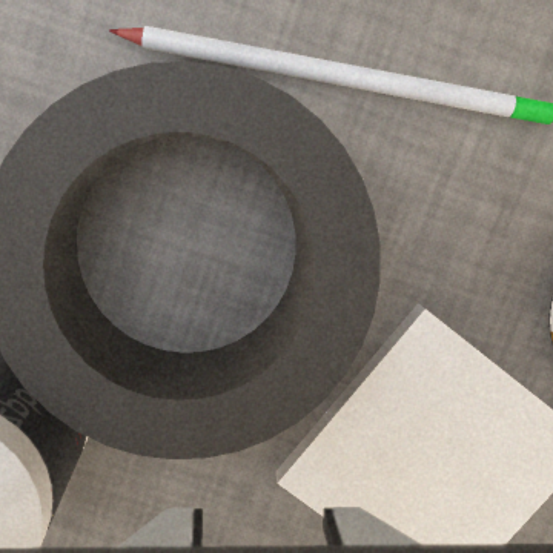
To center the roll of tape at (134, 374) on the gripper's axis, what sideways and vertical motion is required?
left by 3.4 cm; up by 0.1 cm
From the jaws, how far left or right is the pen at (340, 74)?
right by 3.1 cm
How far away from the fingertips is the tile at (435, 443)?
approximately 13.1 cm
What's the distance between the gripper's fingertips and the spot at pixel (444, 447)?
approximately 13.3 cm
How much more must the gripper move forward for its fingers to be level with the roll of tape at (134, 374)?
approximately 8.2 cm
